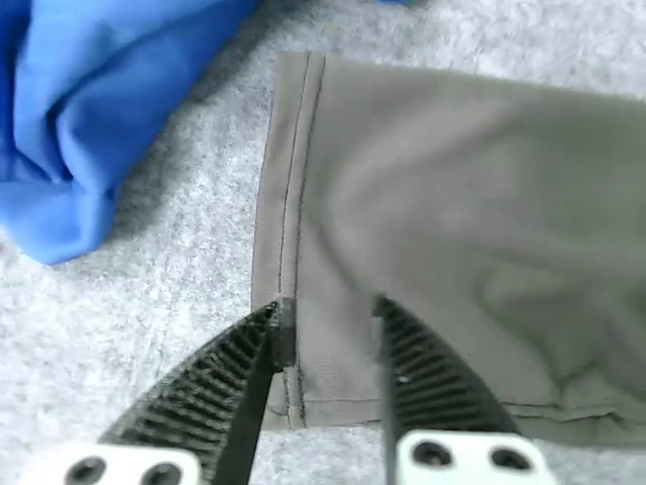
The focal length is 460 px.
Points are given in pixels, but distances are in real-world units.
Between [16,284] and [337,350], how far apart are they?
14.6 centimetres

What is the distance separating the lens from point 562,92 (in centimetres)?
19.9

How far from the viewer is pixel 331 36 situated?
20.1 cm

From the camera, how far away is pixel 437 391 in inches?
3.57

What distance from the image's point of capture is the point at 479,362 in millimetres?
202

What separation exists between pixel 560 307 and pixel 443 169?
7.9 centimetres

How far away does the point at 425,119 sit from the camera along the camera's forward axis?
201 mm

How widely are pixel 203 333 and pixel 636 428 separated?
19.8cm

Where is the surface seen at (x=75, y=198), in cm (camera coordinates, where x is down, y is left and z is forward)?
(-1.5, 9.0, 17.7)

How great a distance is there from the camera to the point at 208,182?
0.664ft

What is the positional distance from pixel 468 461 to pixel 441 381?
0.86 inches

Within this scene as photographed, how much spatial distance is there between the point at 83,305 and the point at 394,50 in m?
0.177

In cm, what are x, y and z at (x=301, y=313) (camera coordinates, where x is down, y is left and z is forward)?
(3.4, 0.4, 20.3)

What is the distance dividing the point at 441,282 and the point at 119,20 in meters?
0.157

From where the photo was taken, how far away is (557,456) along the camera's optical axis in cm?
20.4

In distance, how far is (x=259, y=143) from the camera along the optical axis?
0.662 feet

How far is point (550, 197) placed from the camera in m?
0.200

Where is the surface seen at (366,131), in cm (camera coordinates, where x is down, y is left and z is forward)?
(-4.6, -2.5, 20.1)
